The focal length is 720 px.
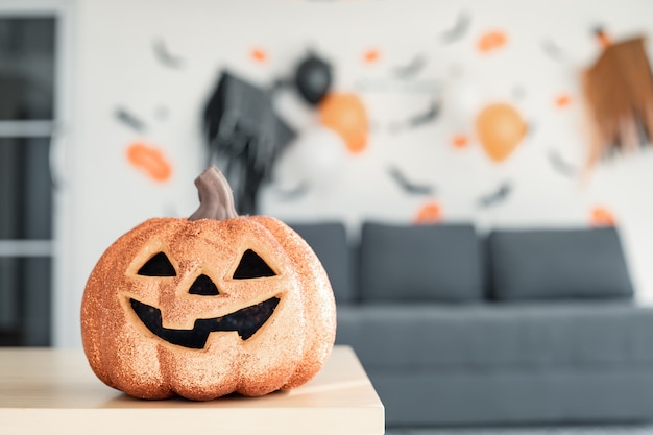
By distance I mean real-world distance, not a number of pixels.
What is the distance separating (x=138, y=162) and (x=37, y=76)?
735 millimetres

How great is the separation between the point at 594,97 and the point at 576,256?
1.00 metres

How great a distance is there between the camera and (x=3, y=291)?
12.7ft

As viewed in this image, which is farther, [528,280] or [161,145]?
[161,145]

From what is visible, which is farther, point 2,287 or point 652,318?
point 2,287

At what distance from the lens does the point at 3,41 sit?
13.0 ft

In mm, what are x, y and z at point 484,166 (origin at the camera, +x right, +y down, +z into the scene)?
(838, -271, 3836)

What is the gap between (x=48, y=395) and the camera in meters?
0.78

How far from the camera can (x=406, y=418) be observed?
260 centimetres

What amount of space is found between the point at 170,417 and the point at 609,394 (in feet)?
7.58

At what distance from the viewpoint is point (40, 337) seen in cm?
390

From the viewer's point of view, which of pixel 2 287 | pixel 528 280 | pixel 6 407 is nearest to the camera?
pixel 6 407

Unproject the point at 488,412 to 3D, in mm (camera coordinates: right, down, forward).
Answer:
(586, 705, 2613)

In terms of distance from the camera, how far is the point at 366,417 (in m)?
0.71

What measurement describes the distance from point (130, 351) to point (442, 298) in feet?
8.67

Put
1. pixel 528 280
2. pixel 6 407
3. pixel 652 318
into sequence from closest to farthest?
pixel 6 407 < pixel 652 318 < pixel 528 280

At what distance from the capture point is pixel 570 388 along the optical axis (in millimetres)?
2633

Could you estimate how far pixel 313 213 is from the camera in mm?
3855

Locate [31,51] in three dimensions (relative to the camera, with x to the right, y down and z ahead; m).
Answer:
(-1.61, -0.91, 3.95)

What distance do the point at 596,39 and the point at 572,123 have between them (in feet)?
1.56

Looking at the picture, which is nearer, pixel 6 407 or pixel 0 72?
pixel 6 407

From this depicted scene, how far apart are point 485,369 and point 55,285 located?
7.84 feet

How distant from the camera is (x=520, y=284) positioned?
331 cm
